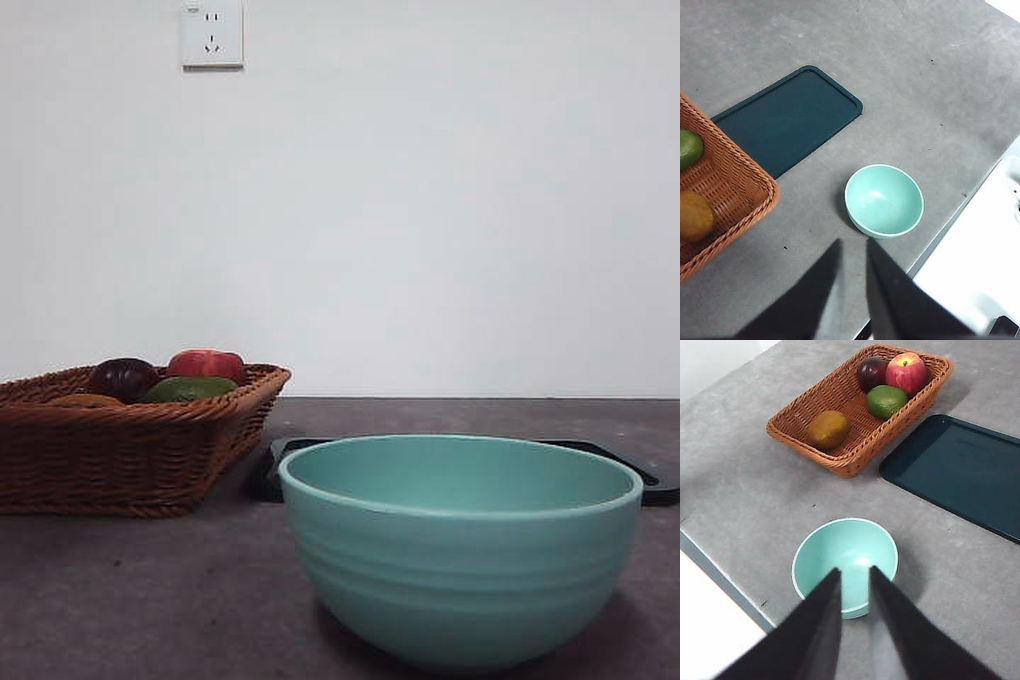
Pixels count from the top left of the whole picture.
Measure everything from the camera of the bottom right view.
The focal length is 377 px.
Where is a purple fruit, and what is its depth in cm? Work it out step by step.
Location: (872, 372)
Opposite edges: (857, 377), (885, 369)
Span in pixels = √((885 - 857)² + (377 - 369)²) = 29 px
Real span ≈ 5.1 cm
Depth = focal length · real span / span in pixels = 377 · 5.1 / 29 = 66.3 cm
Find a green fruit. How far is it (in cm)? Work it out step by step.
Location: (887, 400)
Opposite edges: (871, 413), (897, 387)
Span in pixels = √((897 - 871)² + (413 - 387)²) = 37 px
Real span ≈ 5.9 cm
Depth = focal length · real span / span in pixels = 377 · 5.9 / 37 = 60.1 cm
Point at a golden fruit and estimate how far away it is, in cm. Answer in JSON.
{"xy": [829, 429], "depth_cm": 59.3}
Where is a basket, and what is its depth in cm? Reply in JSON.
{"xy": [797, 430], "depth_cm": 64.8}
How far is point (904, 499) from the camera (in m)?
0.531
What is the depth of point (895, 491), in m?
0.544
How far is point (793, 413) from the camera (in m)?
0.638
